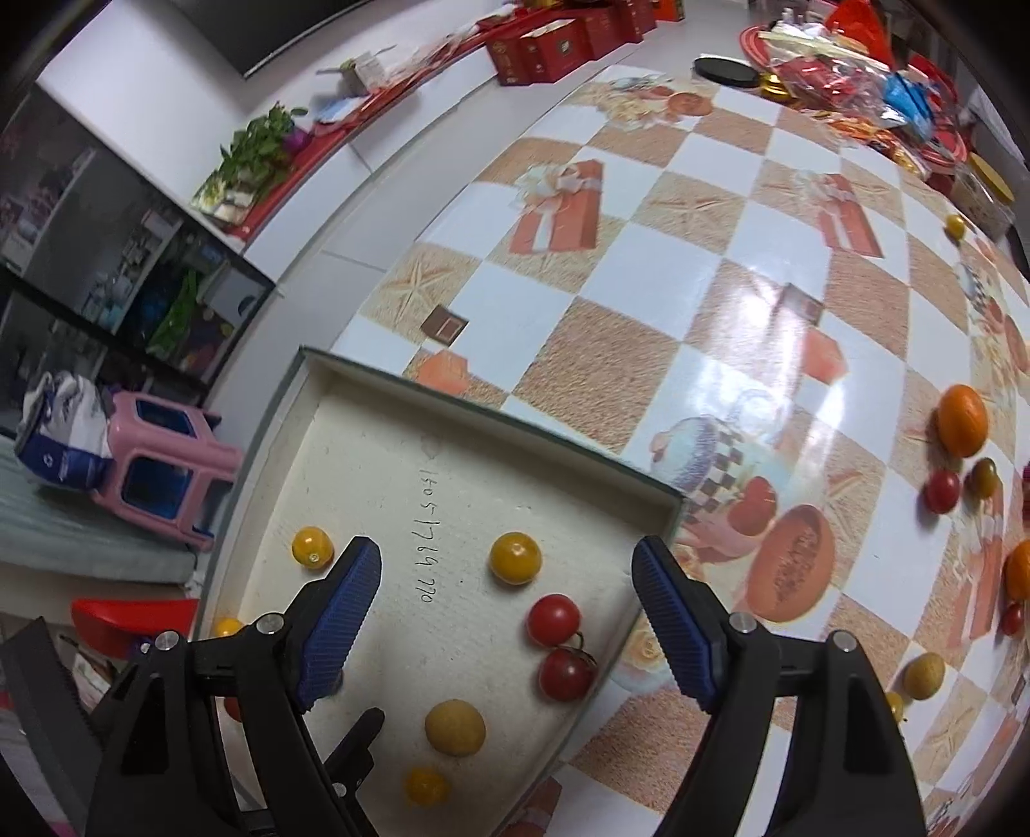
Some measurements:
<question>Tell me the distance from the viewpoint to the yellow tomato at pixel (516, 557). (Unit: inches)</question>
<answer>Depth: 5.9 in.</answer>
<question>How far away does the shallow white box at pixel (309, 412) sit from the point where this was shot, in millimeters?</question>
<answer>That's 222 mm.</answer>
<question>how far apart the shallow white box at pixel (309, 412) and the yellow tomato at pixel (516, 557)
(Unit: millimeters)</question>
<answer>Best guess: 157 mm.</answer>
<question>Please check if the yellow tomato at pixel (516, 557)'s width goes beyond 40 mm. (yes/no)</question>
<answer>No.</answer>
